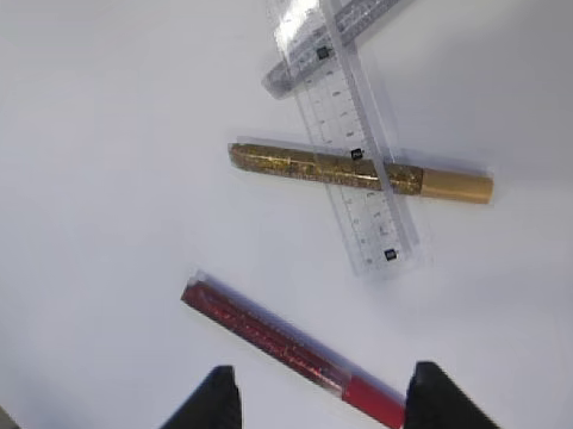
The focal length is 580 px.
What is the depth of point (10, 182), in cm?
33.2
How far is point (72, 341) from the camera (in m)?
0.331
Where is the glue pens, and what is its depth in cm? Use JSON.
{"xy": [359, 173], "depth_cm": 28.3}
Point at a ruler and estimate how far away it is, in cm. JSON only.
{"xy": [347, 126], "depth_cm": 29.2}
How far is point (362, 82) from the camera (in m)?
0.290
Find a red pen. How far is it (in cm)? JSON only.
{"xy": [293, 349], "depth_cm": 29.6}
